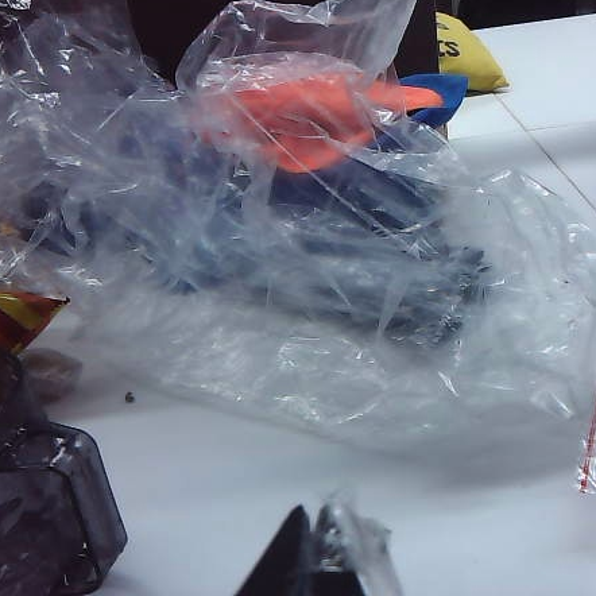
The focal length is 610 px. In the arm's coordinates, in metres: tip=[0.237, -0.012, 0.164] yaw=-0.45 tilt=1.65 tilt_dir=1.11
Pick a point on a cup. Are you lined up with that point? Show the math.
Cup: at (11, 500)
Spot straight below the gripper: below the picture
Offset right in the picture ≈ -0.138 m
Offset up in the picture ≈ 0.093 m
Picture right, in the arm's axes = (cos(yaw), sin(yaw)) = (cos(-0.45), sin(-0.45)) = (0.900, -0.435)
Picture up, in the arm's axes = (-sin(yaw), cos(yaw)) = (0.435, 0.900)
Move = offset right * picture right + offset up * picture up = -0.138 * (0.900, -0.435) + 0.093 * (0.435, 0.900) = (-0.084, 0.144) m
Target = tip + move = (0.237, -0.012) + (-0.084, 0.144) = (0.153, 0.132) m
Distance to move = sqrt((-0.084)^2 + 0.144^2) = 0.167 m
Lined up (within 0.02 m)? 0.167 >= 0.02, so no
